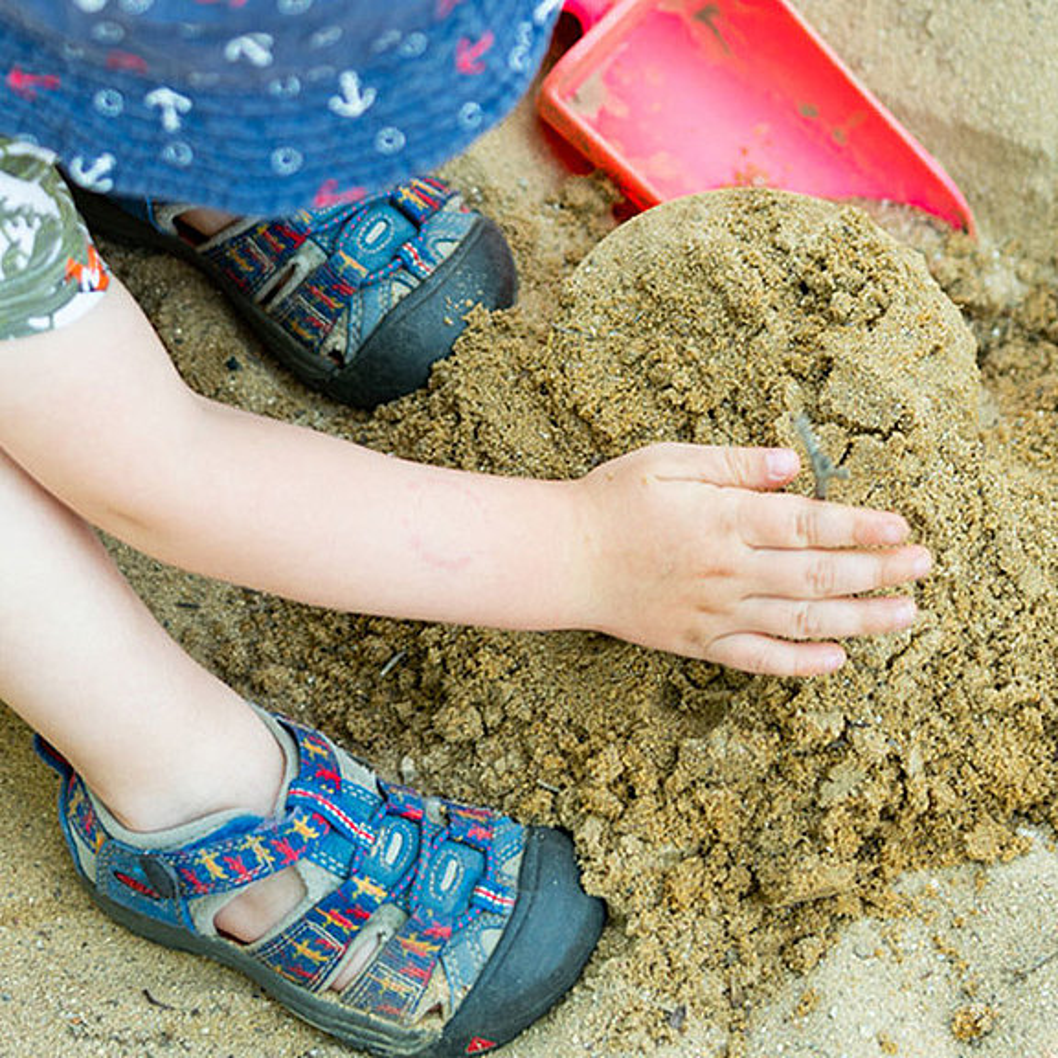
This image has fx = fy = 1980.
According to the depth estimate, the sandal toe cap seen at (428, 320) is 613 mm from the camera.
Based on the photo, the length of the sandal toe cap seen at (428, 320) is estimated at 70 mm.
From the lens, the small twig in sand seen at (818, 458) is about 546 mm away.
